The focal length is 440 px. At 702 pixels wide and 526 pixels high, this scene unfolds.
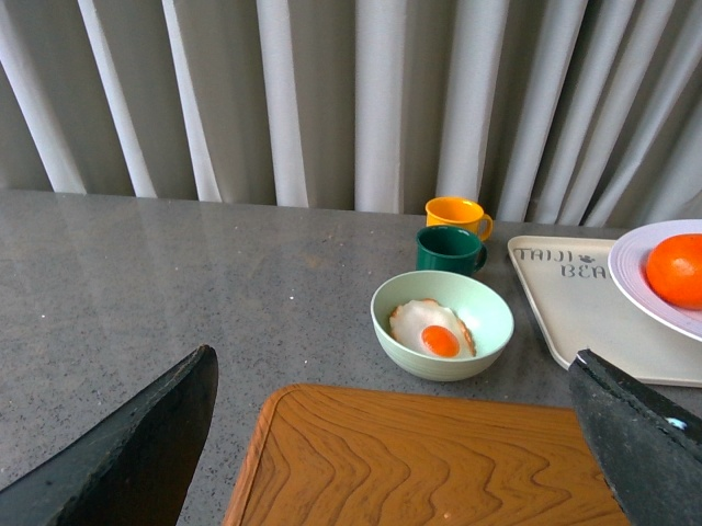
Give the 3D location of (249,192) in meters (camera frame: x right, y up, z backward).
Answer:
(-0.171, 0.131, -0.741)

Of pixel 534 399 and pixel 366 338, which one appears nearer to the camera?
pixel 534 399

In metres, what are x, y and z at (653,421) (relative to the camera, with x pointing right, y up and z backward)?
(0.052, -0.026, -0.075)

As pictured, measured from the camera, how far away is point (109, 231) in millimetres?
644

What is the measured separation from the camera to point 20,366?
40.9 cm

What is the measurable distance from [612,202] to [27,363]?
757 mm

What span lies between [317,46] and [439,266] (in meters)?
0.346

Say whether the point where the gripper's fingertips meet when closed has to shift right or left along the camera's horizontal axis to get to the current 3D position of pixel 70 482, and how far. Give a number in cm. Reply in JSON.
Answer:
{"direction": "left", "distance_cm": 4.8}

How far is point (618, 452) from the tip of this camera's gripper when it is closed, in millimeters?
48

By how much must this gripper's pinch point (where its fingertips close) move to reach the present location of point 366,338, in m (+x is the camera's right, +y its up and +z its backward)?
(0.008, -0.048, -0.343)

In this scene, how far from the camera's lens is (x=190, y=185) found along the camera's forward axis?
0.753 metres

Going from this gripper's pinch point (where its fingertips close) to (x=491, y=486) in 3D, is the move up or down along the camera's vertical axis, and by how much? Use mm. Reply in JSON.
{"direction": "down", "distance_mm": 129}

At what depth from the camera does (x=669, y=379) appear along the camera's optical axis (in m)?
0.398

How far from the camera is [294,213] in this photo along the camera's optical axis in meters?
0.701

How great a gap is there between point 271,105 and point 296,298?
0.970 ft

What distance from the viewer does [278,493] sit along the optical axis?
0.965 ft

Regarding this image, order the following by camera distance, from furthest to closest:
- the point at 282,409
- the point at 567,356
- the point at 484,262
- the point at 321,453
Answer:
the point at 484,262, the point at 567,356, the point at 282,409, the point at 321,453

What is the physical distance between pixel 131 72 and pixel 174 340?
1.375 feet

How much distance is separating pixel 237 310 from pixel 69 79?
49.4 cm

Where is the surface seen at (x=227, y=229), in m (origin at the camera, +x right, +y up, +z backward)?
(-0.182, 0.059, -0.650)

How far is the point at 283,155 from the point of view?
66.4cm

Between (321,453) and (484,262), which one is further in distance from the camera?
(484,262)

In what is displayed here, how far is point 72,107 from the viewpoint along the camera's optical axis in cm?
68.8

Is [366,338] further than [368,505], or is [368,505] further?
[366,338]

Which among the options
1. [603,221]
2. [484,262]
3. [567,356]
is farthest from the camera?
[603,221]

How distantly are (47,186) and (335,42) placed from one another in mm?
578

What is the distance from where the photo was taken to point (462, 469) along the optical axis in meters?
0.310
